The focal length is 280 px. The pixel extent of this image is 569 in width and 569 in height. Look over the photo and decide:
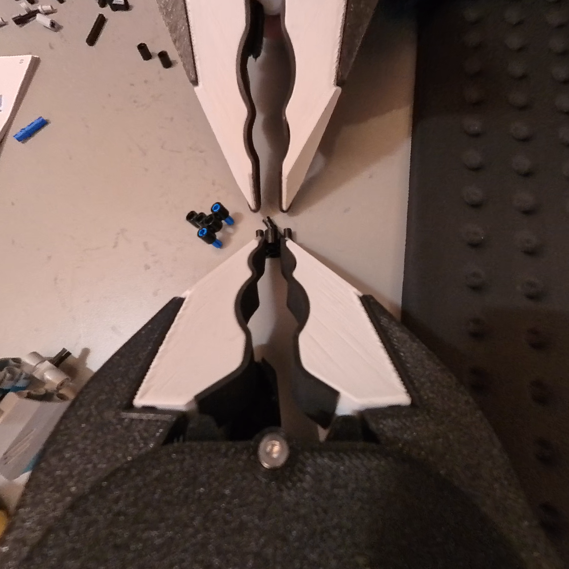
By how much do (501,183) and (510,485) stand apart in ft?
0.469

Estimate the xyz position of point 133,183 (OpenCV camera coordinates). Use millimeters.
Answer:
(-100, -67, 177)

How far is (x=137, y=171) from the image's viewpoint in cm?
17.9

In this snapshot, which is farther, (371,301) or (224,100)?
(224,100)

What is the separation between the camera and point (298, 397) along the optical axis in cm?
8.0

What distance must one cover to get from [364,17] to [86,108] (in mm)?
199

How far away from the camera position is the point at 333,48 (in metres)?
0.112

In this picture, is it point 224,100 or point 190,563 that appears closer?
point 190,563

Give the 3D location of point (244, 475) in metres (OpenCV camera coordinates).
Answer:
(-0.007, 0.033, 0.050)

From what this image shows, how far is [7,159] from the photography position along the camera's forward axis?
7.33 inches

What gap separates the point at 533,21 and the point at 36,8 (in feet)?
1.243

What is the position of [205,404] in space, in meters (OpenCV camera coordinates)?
(-0.018, 0.027, 0.065)

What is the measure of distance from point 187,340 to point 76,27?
0.303 metres

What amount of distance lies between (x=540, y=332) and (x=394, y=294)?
0.198 ft

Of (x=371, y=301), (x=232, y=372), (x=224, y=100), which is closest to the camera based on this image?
(x=232, y=372)

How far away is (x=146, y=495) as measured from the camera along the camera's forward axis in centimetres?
4.7

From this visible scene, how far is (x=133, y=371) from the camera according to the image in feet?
0.230

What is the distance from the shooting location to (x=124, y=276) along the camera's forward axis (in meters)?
0.162

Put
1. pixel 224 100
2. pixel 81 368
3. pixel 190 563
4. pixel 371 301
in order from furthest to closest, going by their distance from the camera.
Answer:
pixel 81 368, pixel 224 100, pixel 371 301, pixel 190 563

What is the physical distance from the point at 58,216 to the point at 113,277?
6.0 cm

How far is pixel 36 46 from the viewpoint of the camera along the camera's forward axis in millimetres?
211

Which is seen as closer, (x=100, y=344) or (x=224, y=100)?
(x=224, y=100)

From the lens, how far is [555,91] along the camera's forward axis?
0.154m
